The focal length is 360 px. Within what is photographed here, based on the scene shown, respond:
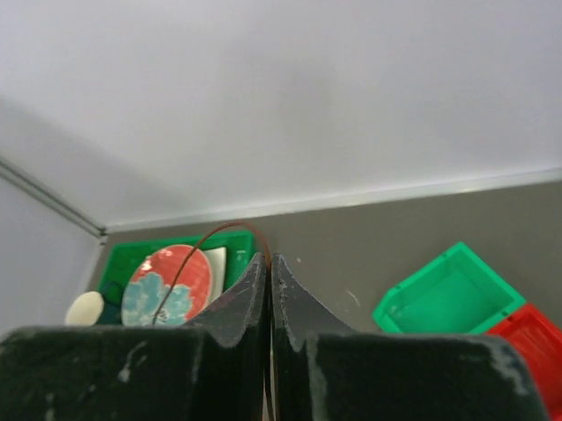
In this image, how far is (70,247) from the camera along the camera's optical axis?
0.937 m

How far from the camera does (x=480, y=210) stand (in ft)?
2.150

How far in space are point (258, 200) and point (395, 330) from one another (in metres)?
0.419

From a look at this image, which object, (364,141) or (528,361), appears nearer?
(528,361)

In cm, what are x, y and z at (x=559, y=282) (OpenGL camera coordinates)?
(43.6, -11.2, -55.0)

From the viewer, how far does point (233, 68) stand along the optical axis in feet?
1.780

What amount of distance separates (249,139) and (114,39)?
0.268 m

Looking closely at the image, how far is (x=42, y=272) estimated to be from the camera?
858 mm

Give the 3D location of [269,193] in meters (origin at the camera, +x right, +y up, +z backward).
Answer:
(-0.026, 0.038, -0.806)

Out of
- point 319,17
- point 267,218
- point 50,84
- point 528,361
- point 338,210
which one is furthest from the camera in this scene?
point 267,218

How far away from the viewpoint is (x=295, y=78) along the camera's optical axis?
0.547 meters

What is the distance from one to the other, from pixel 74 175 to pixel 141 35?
1.486 feet

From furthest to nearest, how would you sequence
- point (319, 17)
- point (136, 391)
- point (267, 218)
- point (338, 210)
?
point (267, 218) > point (338, 210) > point (319, 17) > point (136, 391)

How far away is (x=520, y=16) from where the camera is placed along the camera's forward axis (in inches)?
17.44

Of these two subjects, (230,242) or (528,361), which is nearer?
(528,361)

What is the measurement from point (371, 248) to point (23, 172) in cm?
80.5

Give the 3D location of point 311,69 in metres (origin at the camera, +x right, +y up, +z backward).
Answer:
(0.046, 0.213, -0.532)

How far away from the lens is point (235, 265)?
760mm

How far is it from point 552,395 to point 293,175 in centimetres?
54.1

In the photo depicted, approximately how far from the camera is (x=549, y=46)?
0.471 metres

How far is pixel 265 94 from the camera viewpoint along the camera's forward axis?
1.896ft

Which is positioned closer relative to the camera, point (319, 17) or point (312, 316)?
point (312, 316)

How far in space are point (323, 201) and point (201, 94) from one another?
0.346 m
